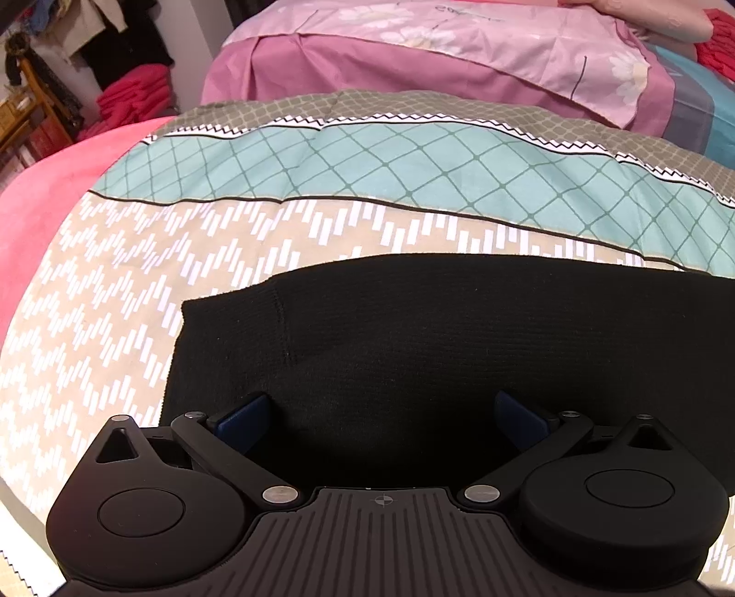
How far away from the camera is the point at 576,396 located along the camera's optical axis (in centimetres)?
13.1

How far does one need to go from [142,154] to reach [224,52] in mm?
639

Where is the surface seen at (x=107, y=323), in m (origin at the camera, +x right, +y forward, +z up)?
(-0.188, 0.181, -0.008)

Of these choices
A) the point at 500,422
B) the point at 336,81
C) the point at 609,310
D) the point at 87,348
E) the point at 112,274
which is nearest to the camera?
the point at 500,422

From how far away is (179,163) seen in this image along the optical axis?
0.249 meters

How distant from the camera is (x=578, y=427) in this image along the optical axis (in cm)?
8.6

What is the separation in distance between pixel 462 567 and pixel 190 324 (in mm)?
184

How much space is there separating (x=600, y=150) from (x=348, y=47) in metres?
0.581

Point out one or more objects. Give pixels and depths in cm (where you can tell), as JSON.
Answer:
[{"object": "pink blanket", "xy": [50, 179]}, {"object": "black pants", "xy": [437, 348], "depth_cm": 14.4}, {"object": "pink quilt", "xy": [437, 50], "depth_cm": 51.2}, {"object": "patterned bedspread", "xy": [137, 294], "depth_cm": 19.0}]

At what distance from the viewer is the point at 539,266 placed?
0.164 metres

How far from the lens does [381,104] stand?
25.1 centimetres

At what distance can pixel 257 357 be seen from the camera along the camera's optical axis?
0.503 feet

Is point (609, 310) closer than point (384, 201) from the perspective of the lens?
Yes

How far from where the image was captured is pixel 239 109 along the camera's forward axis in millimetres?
284

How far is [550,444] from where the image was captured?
0.079m

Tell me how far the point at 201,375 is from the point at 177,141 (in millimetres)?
246

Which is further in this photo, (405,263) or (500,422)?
(405,263)

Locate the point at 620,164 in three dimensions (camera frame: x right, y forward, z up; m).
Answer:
(0.177, 0.193, 0.109)
